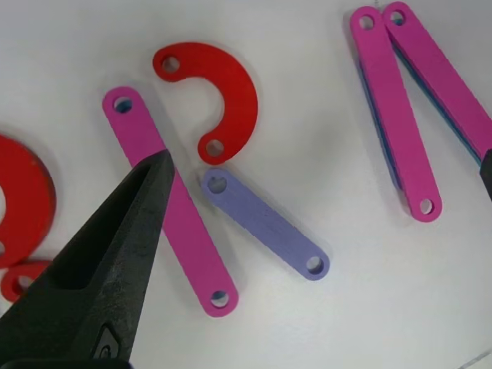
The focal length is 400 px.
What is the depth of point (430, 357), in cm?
24.3
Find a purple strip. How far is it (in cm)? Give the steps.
Location: (265, 224)
Edge pixels: (205, 174), (325, 274)
Size in the image = √((325 − 205)² + (274 − 174)²) = 156 px
Real size ≈ 8.7 cm
Depth = focal length × real size ÷ size in the image = 400 × 8.7 ÷ 156 = 22.3 cm
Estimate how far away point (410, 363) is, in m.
0.241
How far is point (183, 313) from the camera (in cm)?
21.6
